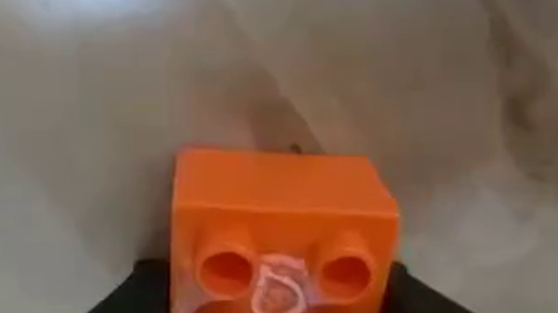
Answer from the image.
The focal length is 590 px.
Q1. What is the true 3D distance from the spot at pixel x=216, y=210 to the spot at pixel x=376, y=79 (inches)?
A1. 1.3in

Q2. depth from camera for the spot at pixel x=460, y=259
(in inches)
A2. 4.4in

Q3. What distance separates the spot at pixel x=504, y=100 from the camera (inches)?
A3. 3.9in

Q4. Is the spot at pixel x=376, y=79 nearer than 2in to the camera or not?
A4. nope

